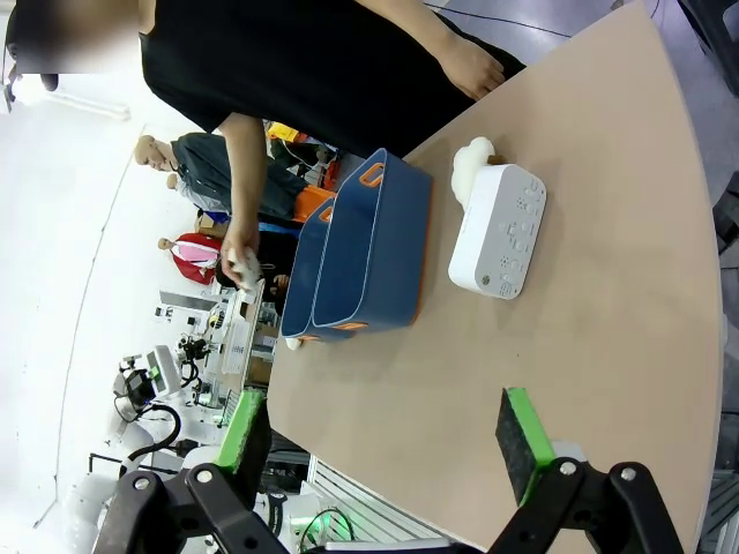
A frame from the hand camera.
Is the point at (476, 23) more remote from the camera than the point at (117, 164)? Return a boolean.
False
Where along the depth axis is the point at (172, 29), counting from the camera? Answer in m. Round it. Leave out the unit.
0.6
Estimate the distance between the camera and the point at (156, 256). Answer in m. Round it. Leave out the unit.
4.0
